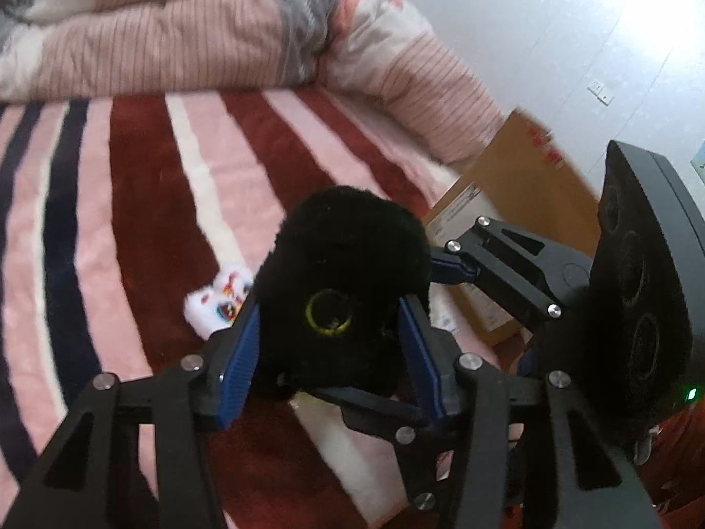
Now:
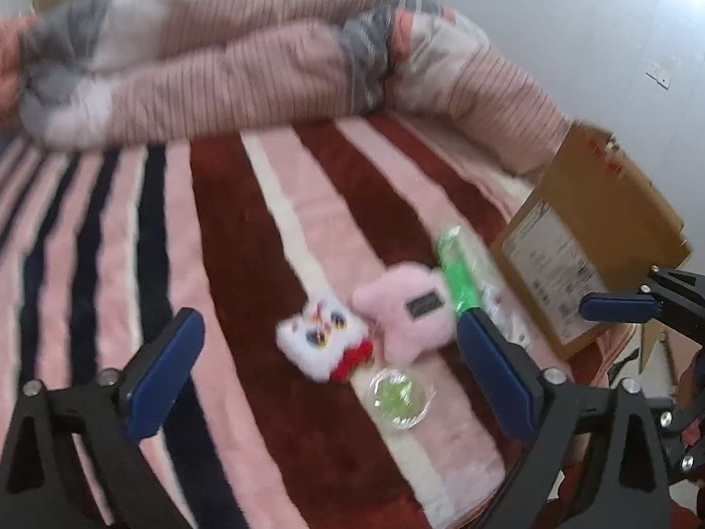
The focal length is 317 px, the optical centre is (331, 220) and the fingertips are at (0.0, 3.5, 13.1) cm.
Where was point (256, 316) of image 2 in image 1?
[164, 286]
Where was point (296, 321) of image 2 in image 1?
[206, 293]
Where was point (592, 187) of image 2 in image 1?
[528, 174]
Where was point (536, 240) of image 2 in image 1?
[463, 223]
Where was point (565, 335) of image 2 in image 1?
[490, 322]
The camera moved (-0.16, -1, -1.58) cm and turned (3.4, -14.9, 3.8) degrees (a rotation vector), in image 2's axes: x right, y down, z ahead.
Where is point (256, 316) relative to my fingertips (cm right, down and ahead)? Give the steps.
Same point in image 1: (164, 286)
Lens distortion: too large to triangulate
Estimated depth ≈ 22.8 cm
Right of the camera ≈ -5.7 cm
Down from the camera ≈ 7.4 cm
From the fingertips = (right, down, depth) - fingertips = (-5.7, 7.4, 22.8) - (0.0, 3.5, 13.1) = (-5.7, 3.9, 9.7) cm
Between the fingers? no
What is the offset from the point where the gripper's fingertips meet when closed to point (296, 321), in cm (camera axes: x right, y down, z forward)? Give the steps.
Same point in image 1: (206, 293)
Lens distortion: small
Without the rotation = (206, 293) rotated by (-3.4, 14.9, -3.8) degrees = (298, 313)
Disparity in y = 313 - 321 = -8 px, too small to triangulate
Estimated depth ≈ 20.6 cm
Right of the camera ≈ -2.4 cm
Down from the camera ≈ 6.9 cm
From the fingertips = (right, down, depth) - fingertips = (-2.4, 6.9, 20.6) - (0.0, 3.5, 13.1) = (-2.4, 3.4, 7.5) cm
Between the fingers? no
